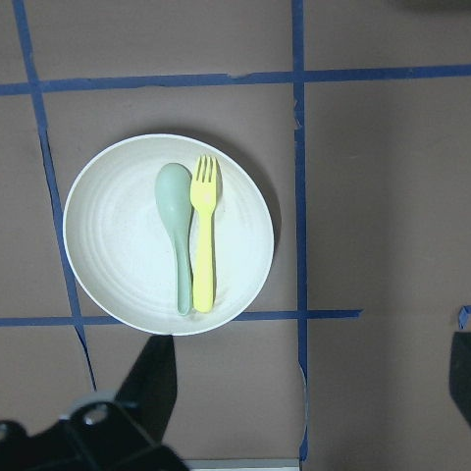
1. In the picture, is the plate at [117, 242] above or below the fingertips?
In the picture, the plate at [117, 242] is above the fingertips.
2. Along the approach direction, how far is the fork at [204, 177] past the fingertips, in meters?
0.28 m in the pointing direction.
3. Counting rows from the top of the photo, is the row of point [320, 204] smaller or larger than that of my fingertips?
The row number is smaller for point [320, 204].
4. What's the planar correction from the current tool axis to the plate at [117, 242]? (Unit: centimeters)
Shift 18 cm left and 3 cm down.
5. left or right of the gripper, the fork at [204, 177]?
The answer is left.
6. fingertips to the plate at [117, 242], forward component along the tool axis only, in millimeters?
Close to 295 mm.
